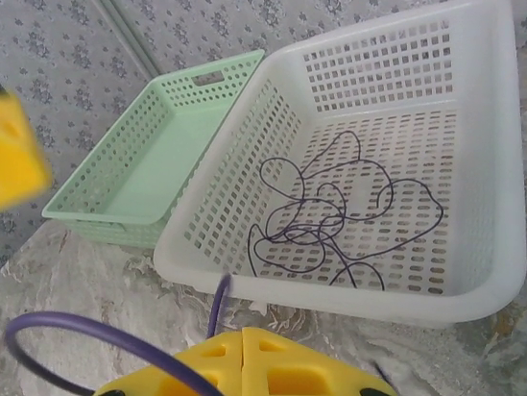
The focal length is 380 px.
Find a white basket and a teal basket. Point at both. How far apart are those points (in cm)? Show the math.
White basket: at (420, 81), depth ≈ 43.3 cm
Teal basket: at (117, 200), depth ≈ 62.9 cm
Offset in the image plane ≈ 43.6 cm
Depth offset = 62.9 - 43.3 = 19.6 cm
Distance = sqrt(offset in the image plane^2 + depth offset^2) = sqrt(43.6^2 + 19.6^2) = 47.8 cm
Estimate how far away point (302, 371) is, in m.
0.071
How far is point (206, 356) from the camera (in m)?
0.077
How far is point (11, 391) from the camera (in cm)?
44.8
